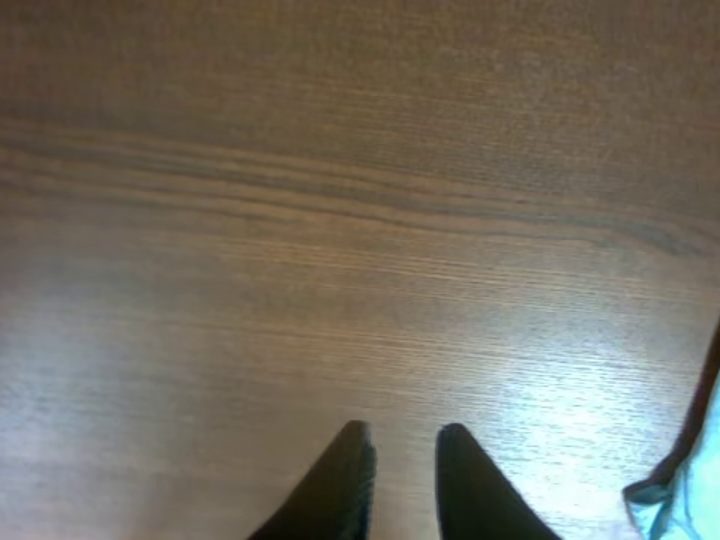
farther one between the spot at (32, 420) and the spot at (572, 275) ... the spot at (32, 420)
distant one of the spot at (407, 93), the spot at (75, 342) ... the spot at (75, 342)
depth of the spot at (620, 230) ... 0.263 m
